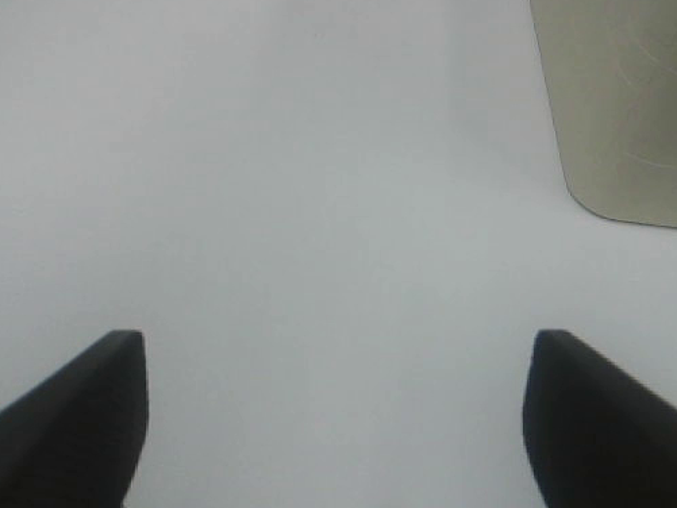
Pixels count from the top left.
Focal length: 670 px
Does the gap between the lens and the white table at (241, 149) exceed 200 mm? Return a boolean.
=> True
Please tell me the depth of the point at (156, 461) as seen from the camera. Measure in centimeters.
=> Around 30.2 cm.
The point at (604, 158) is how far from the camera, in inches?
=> Around 15.0 in.
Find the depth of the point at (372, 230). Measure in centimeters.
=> Around 39.2 cm.
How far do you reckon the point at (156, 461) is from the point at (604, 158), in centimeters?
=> Around 28.1 cm.
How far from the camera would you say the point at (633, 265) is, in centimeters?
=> Around 39.4 cm.
